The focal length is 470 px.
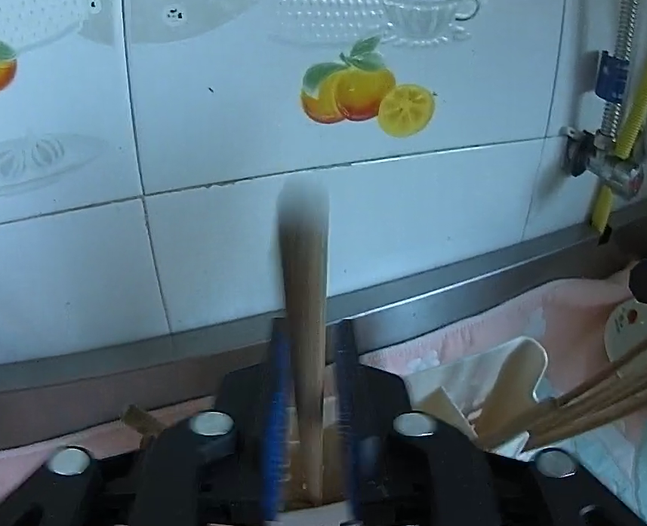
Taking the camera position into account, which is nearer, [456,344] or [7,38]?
[7,38]

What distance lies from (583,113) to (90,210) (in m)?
0.413

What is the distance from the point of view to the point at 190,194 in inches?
10.47

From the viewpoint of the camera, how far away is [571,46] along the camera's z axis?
323 millimetres

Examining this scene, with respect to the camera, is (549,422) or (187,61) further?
(549,422)

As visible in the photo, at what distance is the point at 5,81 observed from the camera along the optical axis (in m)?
0.185

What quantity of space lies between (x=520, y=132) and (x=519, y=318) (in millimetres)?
181

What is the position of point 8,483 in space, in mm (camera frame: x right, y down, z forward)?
(-241, 180, 272)

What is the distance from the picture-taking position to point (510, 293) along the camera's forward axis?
0.414 m

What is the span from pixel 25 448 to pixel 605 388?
0.392 m

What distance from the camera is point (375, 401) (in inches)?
3.55

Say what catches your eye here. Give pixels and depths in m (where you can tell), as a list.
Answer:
- blurred chopstick [305, 325]
- chopsticks [616, 393]: 0.217 m

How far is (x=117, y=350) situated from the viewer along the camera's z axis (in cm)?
29.8

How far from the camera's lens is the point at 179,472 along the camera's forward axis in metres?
0.067

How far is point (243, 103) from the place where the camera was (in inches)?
9.79

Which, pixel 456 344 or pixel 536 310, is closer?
pixel 456 344

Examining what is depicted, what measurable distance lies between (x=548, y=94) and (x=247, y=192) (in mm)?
263

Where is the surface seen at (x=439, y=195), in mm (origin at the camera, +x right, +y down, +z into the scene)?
(89, -51, 348)
